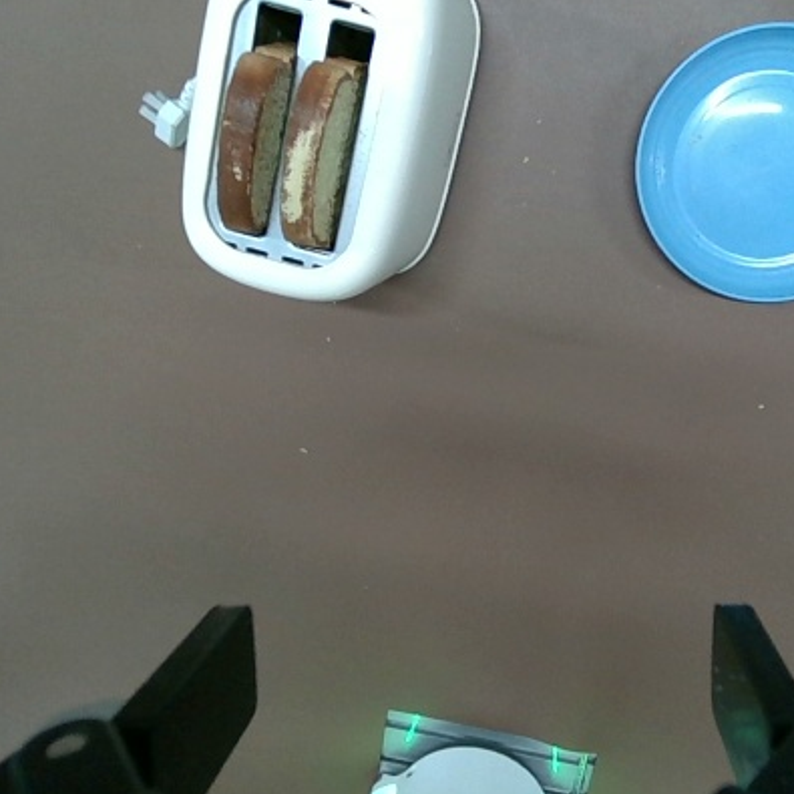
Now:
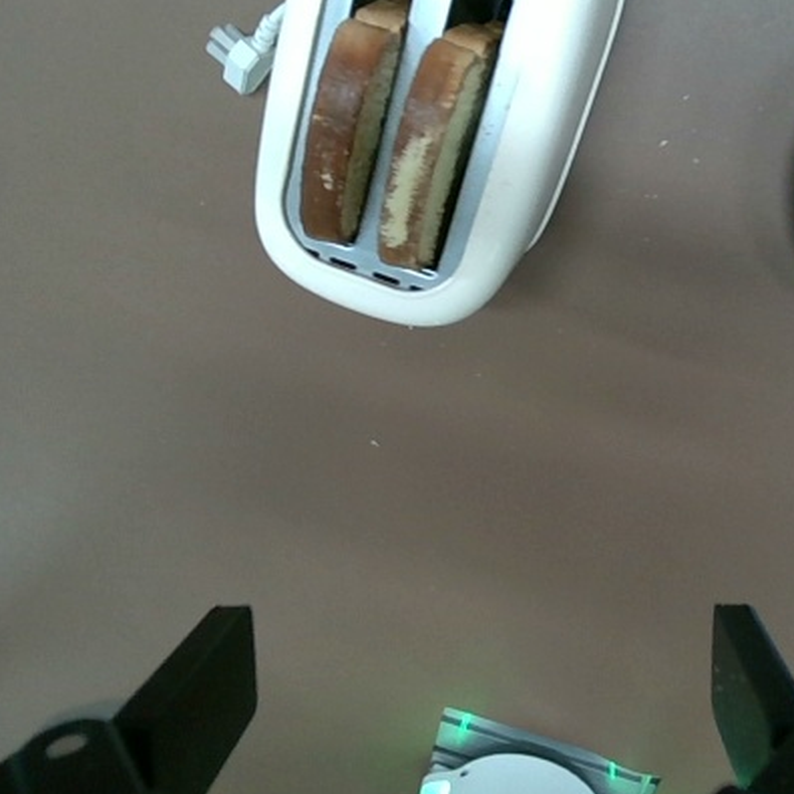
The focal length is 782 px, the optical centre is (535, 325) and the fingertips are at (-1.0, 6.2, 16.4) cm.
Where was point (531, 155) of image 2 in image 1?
[401, 149]
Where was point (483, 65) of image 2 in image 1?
[356, 83]
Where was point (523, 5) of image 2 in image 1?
[382, 36]
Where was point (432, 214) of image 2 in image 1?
[324, 199]
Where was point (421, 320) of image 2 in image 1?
[324, 294]
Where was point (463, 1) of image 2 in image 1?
[338, 38]
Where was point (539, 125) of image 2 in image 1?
[404, 125]
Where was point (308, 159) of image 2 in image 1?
[221, 158]
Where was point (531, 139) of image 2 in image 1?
[399, 136]
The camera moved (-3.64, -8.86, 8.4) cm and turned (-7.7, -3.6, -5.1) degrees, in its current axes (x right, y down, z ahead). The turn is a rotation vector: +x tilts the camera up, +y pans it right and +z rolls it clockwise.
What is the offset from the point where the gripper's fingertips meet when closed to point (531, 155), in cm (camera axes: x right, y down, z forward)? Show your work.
In image 1: (401, 149)
Lens distortion: small
With the camera's turn undone = (401, 149) rotated by (7.7, 3.6, 5.1) degrees = (468, 27)
Disparity in y = 27 - 155 = -128 px
Pixels from centre = 27 - 325 = -298 px
Depth = (focal length * move down - pixels from centre * move ahead) / disparity = (782 * (-8.86) - (-298) * 8.4) / (-128) = (-6928.52 - (-2503.2)) / (-128) = -4425.32 / (-128) = 34.6 cm
Right of the camera = (x - centre x) * depth / focal length = (531 - 535) * 34.6 / 782 = -0.2 cm
Down from the camera = (y - centre y) * depth / focal length = (155 - 325) * 34.6 / 782 = -7.5 cm
From the fingertips = (right, down, depth) - fingertips = (-0.2, -7.5, 34.6) - (-1.0, 6.2, 16.4) = (0.8, -13.7, 18.2) cm
Would the fingertips close on that exact spot? no
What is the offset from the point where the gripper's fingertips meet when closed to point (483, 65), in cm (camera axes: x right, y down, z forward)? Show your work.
In image 1: (356, 83)
Lens distortion: small
With the camera's turn undone = (356, 83) rotated by (7.7, 3.6, 5.1) degrees = (427, -48)
Disparity in y = -48 - 65 = -113 px
Pixels from centre = -48 - 325 = -373 px
Depth = (focal length * move down - pixels from centre * move ahead) / disparity = (782 * (-8.86) - (-373) * 8.4) / (-113) = (-6928.52 - (-3133.2)) / (-113) = -3795.32 / (-113) = 33.6 cm
Right of the camera = (x - centre x) * depth / focal length = (483 - 535) * 33.6 / 782 = -2.2 cm
Down from the camera = (y - centre y) * depth / focal length = (65 - 325) * 33.6 / 782 = -11.2 cm
From the fingertips = (right, down, depth) - fingertips = (-2.2, -11.2, 33.6) - (-1.0, 6.2, 16.4) = (-1.2, -17.4, 17.2) cm
Would the fingertips close on that exact spot? no
